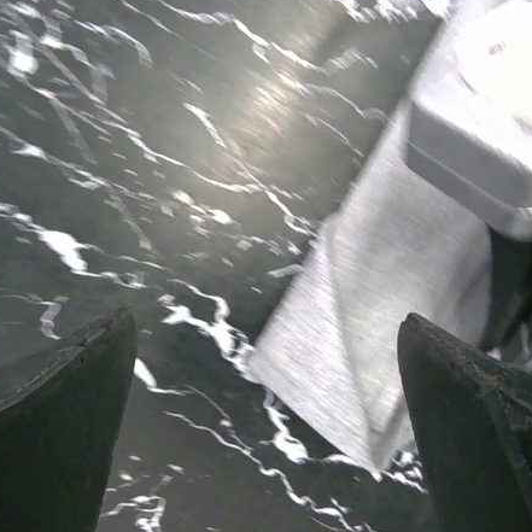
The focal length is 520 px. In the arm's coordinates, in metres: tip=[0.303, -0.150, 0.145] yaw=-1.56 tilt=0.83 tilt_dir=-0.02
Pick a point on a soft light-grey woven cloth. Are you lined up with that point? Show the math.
Soft light-grey woven cloth: pixel (397, 262)
Where the gripper would land if it went straight down: (259, 280)
Gap right in the image ≈ 0.070 m
Gap up in the image ≈ 0.010 m
Image right, in the arm's axes = (cos(yaw), sin(yaw)) = (cos(-1.56), sin(-1.56)) = (0.011, -1.000)
Image up, in the arm's axes = (-sin(yaw), cos(yaw)) = (1.000, 0.011)
Move = gap right × image right + gap up × image up = 0.070 × (0.011, -1.000) + 0.010 × (1.000, 0.011) = (0.011, -0.070) m
New position = tip + move = (0.303, -0.150) + (0.011, -0.070) = (0.314, -0.220) m
Length of the move = √(0.011² + (-0.070)²) = 0.071 m
Lined up (within 0.02 m)? 0.071 ≥ 0.02, so no
